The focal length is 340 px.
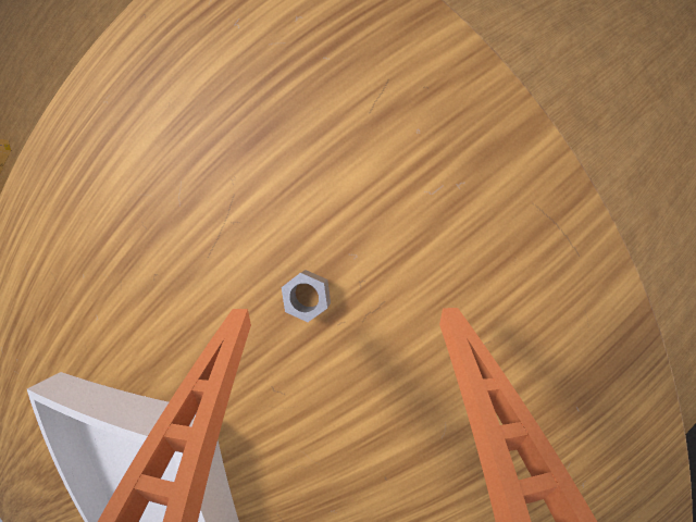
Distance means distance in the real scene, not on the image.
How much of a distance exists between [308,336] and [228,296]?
0.037 m

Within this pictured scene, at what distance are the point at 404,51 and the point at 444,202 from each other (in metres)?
0.063

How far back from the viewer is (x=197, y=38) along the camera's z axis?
0.404ft

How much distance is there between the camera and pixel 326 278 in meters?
0.129

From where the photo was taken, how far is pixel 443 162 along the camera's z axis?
120mm

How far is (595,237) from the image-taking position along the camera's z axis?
0.379 ft

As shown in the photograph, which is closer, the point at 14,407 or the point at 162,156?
the point at 162,156

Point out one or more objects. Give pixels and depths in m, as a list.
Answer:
- nut (294,302): 0.126 m
- tray (107,454): 0.154 m

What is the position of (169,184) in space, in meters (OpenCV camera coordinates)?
(-0.078, -0.033, 0.132)

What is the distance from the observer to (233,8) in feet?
0.393

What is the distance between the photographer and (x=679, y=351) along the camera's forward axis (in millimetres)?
740

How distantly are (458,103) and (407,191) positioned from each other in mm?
41

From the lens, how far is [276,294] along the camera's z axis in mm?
132

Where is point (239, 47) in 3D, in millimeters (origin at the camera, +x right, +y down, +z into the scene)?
(-47, -92, 122)

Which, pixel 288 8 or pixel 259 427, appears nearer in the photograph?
pixel 288 8

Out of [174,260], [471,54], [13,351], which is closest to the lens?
[471,54]

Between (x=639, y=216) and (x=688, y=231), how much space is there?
259 mm

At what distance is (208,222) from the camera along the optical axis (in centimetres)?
13.2
